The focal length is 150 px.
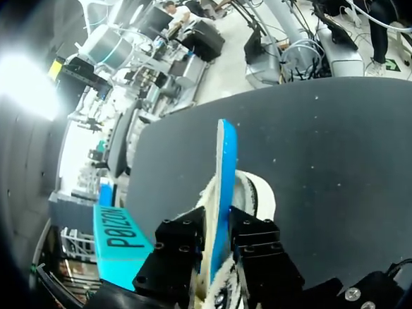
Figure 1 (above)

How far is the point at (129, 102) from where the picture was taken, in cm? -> Approx. 359.0 cm.
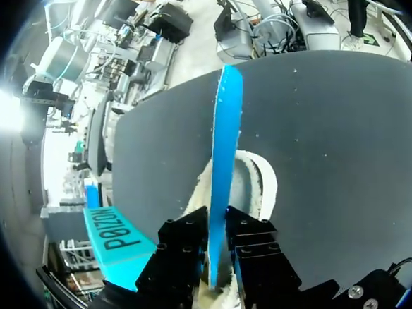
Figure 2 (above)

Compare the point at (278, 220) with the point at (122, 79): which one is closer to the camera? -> The point at (278, 220).
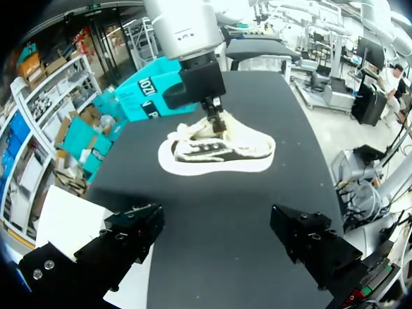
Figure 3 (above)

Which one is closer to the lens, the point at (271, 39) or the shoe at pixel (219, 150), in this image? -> The shoe at pixel (219, 150).
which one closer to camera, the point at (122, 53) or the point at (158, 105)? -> The point at (158, 105).
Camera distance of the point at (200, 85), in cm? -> Approx. 21.9 cm.
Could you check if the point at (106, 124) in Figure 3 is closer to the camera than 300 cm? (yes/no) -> Yes.
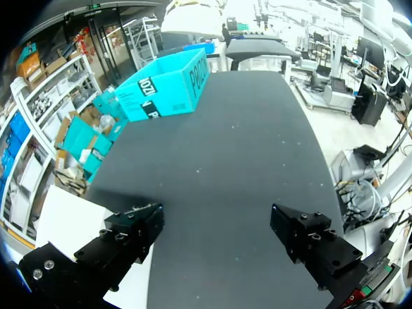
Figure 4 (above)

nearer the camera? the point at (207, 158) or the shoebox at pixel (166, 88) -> The point at (207, 158).
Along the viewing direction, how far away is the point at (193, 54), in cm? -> Approx. 66.0 cm.
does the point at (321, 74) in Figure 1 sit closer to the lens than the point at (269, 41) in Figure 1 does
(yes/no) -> Yes.
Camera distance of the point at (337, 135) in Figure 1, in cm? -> Approx. 11.8 cm.
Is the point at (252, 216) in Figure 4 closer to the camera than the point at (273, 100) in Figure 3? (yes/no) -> Yes.
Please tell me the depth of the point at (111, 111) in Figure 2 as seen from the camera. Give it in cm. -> Approx. 109.2 cm.
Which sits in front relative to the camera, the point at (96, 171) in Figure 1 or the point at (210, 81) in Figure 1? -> The point at (210, 81) in Figure 1.
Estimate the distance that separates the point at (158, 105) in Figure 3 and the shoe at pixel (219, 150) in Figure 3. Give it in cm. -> Approx. 33.2 cm.
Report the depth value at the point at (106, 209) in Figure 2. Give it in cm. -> Approx. 48.7 cm.
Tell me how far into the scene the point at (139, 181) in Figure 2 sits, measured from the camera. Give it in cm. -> Approx. 37.0 cm.
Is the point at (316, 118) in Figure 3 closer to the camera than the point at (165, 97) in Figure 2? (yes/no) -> No.
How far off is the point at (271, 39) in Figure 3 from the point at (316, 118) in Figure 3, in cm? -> Approx. 175.9 cm.
